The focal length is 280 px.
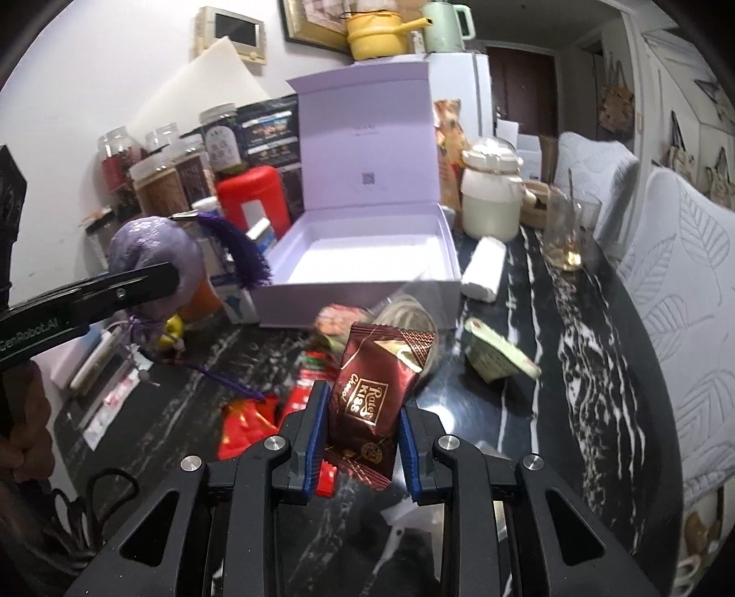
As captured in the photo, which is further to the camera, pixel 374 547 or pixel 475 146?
pixel 475 146

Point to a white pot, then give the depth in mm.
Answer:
(489,202), 355 mm

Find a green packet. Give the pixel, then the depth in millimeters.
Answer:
(496, 356), 204 millimeters

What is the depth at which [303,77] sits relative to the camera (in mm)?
326

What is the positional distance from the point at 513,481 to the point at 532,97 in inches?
162.27

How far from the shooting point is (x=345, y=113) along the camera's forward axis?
37.9cm

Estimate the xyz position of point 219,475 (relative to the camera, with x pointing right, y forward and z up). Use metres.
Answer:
(-0.040, 0.064, -0.046)

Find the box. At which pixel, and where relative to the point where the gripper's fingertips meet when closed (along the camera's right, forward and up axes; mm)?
[368,257], offset (8, 276, 117)

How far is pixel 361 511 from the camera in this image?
0.516ft

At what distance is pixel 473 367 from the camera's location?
0.759 feet

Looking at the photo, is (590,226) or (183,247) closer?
(183,247)

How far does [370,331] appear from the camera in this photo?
121 mm

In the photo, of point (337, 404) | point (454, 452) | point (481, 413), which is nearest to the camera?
point (454, 452)

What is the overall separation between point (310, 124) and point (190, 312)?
351 mm

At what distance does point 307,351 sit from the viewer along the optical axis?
283 mm

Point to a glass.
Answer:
(568, 230)

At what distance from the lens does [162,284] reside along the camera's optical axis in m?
0.125

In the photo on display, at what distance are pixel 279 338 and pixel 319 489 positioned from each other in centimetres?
17.5

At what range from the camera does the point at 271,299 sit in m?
0.292

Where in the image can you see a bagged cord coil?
(404, 312)

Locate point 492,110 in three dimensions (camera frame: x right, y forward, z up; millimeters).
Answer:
(477, 752, 739)

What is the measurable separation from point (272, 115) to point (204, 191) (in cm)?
20.3

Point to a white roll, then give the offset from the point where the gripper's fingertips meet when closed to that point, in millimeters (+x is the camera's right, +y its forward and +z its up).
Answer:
[483,271], offset (145, 187, 87)
